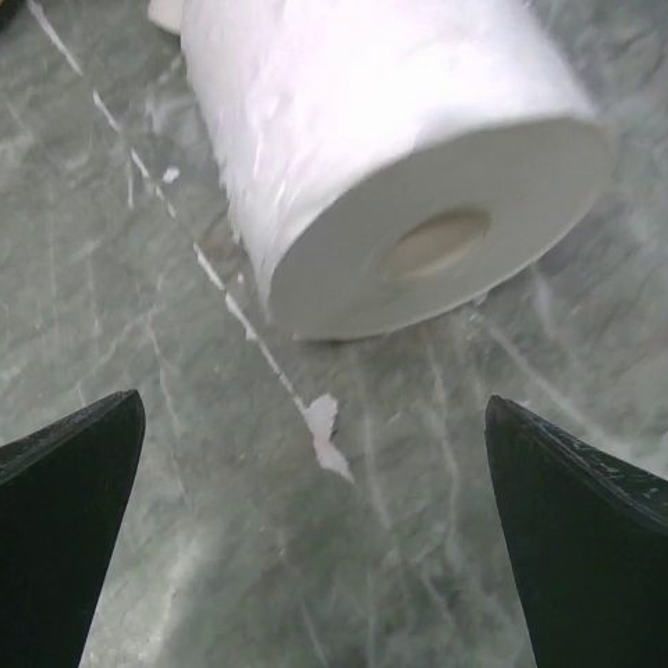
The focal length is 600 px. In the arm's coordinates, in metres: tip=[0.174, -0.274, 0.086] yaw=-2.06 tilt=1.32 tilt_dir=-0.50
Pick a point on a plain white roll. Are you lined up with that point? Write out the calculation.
Plain white roll: pixel (414, 145)
Going straight down, the gripper lands at: (309, 471)
Offset right in the image ≈ 0.022 m
Offset up in the image ≈ 0.051 m
Image right, in the arm's axes = (cos(yaw), sin(yaw)) = (cos(-2.06), sin(-2.06)) = (-0.470, -0.883)
Image up, in the arm's axes = (-sin(yaw), cos(yaw)) = (0.883, -0.470)
Move = offset right × image right + offset up × image up = 0.022 × (-0.470, -0.883) + 0.051 × (0.883, -0.470) = (0.035, -0.043) m
Goal = tip + move = (0.174, -0.274) + (0.035, -0.043) = (0.209, -0.317) m
Length of the move = √(0.035² + (-0.043)²) = 0.055 m
Lined up (within 0.02 m)? 0.055 ≥ 0.02, so no
